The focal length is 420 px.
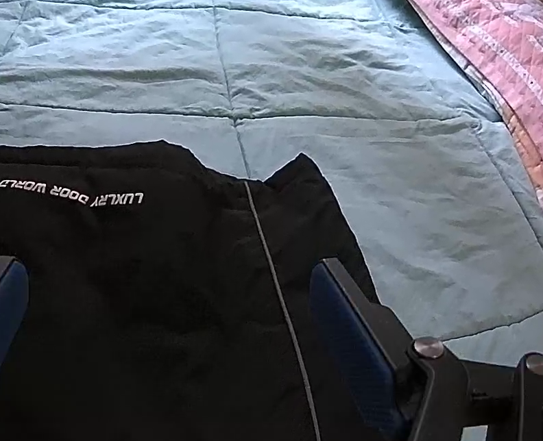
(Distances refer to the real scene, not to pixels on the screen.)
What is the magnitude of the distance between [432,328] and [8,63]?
0.632m

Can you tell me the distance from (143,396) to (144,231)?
114 millimetres

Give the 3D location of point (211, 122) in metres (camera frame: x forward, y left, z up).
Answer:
(0.498, 0.072, 0.118)

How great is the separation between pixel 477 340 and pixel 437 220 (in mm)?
146

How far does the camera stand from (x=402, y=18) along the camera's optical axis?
80.4 centimetres

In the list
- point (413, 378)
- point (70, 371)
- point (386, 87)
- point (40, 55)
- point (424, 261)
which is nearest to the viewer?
point (413, 378)

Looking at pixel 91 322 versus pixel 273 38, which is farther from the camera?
pixel 273 38

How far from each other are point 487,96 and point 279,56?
0.364 m

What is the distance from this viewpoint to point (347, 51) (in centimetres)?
66.4

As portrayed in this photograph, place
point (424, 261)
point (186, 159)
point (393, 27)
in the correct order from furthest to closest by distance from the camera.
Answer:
1. point (393, 27)
2. point (424, 261)
3. point (186, 159)

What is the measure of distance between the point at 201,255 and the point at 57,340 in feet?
0.373

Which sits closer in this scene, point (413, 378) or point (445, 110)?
point (413, 378)

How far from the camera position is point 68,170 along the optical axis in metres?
0.293

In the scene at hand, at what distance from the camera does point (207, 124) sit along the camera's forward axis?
0.494m

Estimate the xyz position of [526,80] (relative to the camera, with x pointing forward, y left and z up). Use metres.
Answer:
(0.563, -0.424, 0.194)

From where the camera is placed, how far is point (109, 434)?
204 millimetres

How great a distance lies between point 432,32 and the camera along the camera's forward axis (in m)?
0.720

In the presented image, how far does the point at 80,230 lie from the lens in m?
0.268

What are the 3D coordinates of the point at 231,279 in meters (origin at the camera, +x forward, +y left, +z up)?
(0.294, 0.027, -0.041)

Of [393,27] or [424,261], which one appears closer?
[424,261]

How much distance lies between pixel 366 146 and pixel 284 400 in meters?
0.358

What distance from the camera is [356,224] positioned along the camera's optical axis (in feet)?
1.412

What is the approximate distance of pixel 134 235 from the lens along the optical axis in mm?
277
